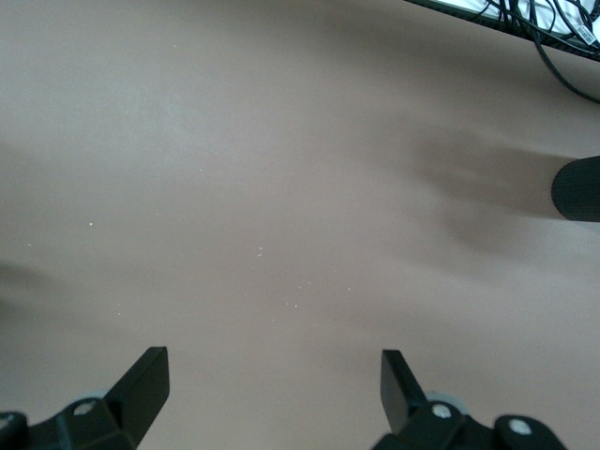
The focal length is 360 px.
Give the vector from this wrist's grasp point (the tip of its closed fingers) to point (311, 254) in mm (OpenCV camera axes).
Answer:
(25, -16, 401)

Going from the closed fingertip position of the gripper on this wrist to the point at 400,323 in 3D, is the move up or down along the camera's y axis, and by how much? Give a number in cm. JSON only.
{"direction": "down", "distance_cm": 9.4}

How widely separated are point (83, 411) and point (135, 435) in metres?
0.02

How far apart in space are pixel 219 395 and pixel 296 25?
588mm

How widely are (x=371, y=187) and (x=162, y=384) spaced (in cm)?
46.1

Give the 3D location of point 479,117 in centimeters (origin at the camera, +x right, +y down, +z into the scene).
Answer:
(27.1, -16.6, 55.0)

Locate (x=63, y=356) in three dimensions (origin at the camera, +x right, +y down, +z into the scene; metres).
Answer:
(-0.384, 0.209, 0.577)

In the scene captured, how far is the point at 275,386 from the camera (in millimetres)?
579

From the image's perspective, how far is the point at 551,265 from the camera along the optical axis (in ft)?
1.85

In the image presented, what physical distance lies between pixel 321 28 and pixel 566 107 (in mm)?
394

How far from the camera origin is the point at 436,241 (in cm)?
56.3

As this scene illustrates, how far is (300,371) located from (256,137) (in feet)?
1.23

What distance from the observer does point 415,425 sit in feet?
0.33

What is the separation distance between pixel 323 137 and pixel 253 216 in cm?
16.2

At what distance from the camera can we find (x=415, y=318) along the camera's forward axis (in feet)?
1.87

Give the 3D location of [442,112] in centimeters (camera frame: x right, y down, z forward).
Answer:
(21.3, -17.4, 55.0)

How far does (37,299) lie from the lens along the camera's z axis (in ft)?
1.87

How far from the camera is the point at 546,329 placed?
0.57 meters

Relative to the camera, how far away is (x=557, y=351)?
57.3cm

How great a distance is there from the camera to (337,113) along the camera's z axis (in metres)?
0.55

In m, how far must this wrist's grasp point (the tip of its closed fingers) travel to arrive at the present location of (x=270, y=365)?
0.45

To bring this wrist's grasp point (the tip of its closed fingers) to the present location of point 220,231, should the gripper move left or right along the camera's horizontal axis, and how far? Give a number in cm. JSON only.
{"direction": "left", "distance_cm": 11.6}
